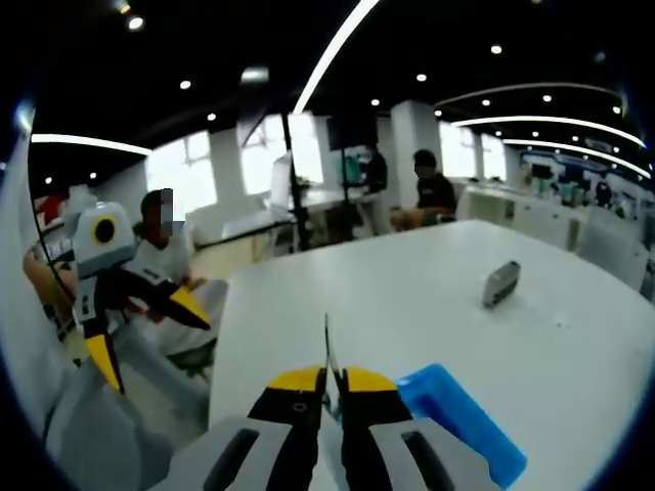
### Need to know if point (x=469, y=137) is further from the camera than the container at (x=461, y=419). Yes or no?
Yes.

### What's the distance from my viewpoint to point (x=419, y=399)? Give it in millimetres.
Roughly 203 millimetres.

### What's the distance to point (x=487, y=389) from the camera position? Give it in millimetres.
Around 188 millimetres.

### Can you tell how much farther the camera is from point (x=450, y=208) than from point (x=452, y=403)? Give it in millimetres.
Looks like 1660 millimetres.

